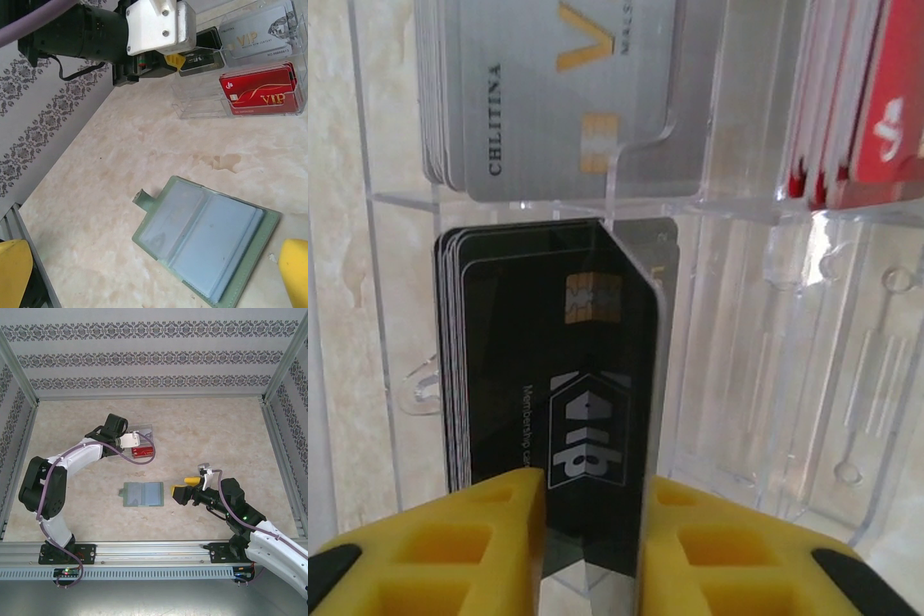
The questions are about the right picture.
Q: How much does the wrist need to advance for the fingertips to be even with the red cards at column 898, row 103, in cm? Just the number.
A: 2.6
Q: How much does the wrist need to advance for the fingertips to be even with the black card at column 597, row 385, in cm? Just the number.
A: 1.9
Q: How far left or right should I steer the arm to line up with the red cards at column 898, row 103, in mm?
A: right: 55
